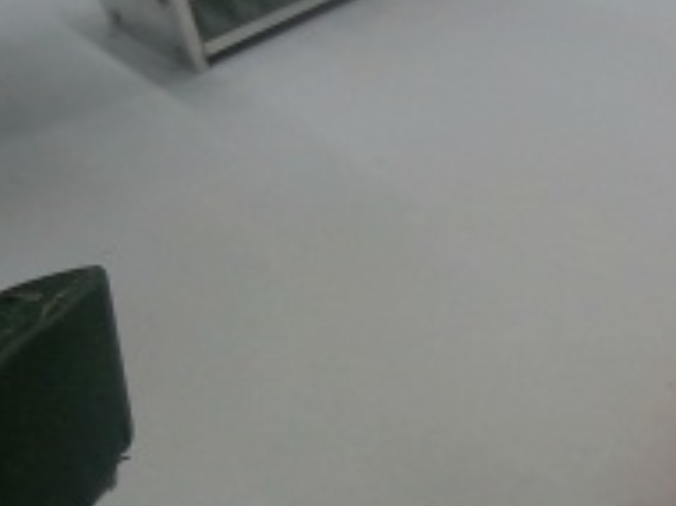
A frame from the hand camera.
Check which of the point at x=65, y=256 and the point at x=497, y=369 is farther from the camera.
The point at x=65, y=256
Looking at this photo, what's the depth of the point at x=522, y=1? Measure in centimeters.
Approximately 42 cm
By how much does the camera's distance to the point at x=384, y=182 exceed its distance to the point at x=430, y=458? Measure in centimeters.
Approximately 10 cm
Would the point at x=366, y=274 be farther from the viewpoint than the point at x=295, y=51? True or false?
False
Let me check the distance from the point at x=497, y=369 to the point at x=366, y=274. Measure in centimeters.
Approximately 6 cm
